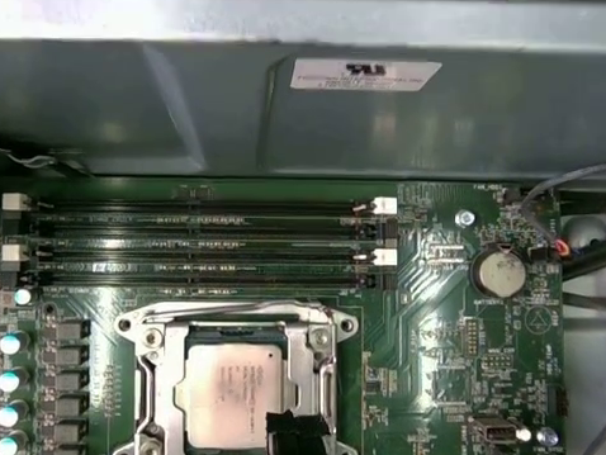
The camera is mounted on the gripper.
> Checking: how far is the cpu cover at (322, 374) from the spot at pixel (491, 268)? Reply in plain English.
Looks like 8.5 cm.
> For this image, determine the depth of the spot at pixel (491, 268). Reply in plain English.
About 21.9 cm.
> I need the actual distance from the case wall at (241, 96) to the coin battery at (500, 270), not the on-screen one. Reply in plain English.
Looks like 14.8 cm.
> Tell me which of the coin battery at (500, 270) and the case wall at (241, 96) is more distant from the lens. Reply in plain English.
It would be the coin battery.
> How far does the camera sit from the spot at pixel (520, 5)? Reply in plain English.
It's 7.3 cm away.
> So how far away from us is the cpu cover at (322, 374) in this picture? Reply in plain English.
Its depth is about 20.7 cm.
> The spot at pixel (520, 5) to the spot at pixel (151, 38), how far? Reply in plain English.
It's about 5.1 cm.
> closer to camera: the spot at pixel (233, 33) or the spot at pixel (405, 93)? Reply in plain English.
Pretty sure it's the spot at pixel (233, 33).
